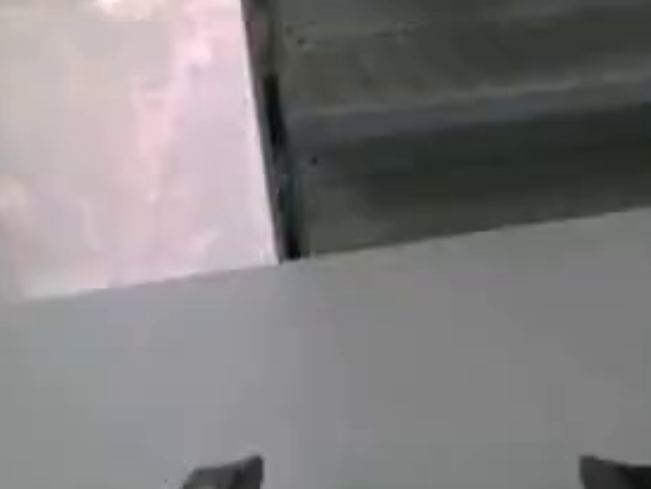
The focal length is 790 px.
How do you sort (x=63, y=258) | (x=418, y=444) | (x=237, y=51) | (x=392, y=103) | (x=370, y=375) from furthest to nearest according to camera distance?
1. (x=63, y=258)
2. (x=237, y=51)
3. (x=392, y=103)
4. (x=370, y=375)
5. (x=418, y=444)

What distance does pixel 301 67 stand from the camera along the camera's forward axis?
1.195 meters

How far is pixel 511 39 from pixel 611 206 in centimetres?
41.2

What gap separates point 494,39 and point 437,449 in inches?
40.83

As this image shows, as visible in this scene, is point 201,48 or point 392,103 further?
point 201,48

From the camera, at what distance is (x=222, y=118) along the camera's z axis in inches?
60.88

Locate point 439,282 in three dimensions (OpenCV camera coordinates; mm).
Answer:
(60, 20, 404)

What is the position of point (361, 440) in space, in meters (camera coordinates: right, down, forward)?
(0.014, 0.074, 0.296)

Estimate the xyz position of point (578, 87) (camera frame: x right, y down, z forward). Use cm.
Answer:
(32.0, -19.8, 98.2)

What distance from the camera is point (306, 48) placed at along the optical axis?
4.275 feet

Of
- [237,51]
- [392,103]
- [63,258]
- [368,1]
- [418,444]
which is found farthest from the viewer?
[63,258]

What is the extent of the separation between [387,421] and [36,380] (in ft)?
0.538

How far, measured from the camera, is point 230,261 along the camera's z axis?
1659 millimetres

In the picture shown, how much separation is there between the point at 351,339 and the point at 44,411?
136mm

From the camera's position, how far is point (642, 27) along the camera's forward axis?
3.976ft

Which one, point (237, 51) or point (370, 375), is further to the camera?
point (237, 51)

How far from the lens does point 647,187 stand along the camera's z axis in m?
1.427

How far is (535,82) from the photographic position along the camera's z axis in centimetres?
100.1

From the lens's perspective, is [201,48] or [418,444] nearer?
[418,444]

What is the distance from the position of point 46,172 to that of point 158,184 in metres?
0.215

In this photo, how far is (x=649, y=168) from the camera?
1.412m

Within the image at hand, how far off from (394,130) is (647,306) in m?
0.640

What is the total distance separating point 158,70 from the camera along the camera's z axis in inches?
59.48
